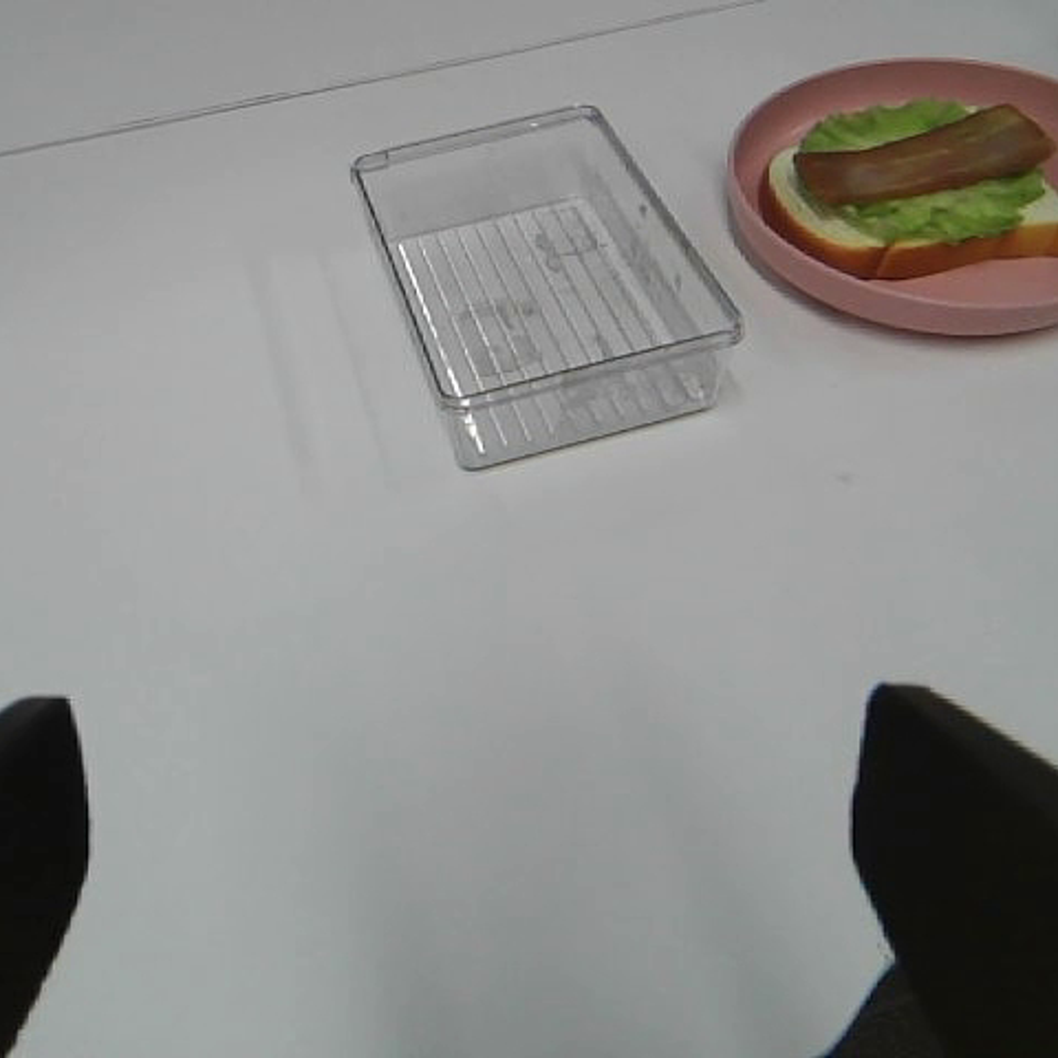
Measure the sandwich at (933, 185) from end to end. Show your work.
Physical size ≈ 13.4 cm
Edge pixels: (764, 209), (1041, 171)
Size in pixels = √((1041 - 764)² + (209 - 171)²) = 280 px
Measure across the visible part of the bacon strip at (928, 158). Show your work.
Physical size ≈ 12.3 cm
Edge pixels: (807, 188), (1043, 131)
Size in pixels = √((1043 - 807)² + (188 - 131)²) = 243 px
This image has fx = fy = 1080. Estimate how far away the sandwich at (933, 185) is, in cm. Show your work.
Distance = focal length · physical size / size in pixels = 1080 · 13.4 / 280 = 51.7 cm
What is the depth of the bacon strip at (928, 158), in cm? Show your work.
Distance = focal length · physical size / size in pixels = 1080 · 12.3 / 243 = 54.7 cm
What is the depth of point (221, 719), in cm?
40.2
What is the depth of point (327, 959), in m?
0.344
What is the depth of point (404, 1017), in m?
0.331
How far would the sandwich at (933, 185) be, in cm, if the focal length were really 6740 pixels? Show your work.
Distance = focal length · physical size / size in pixels = 6740 · 13.4 / 280 = 322.6 cm
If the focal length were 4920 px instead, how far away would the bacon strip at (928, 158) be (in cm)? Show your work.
Distance = focal length · physical size / size in pixels = 4920 · 12.3 / 243 = 249.0 cm
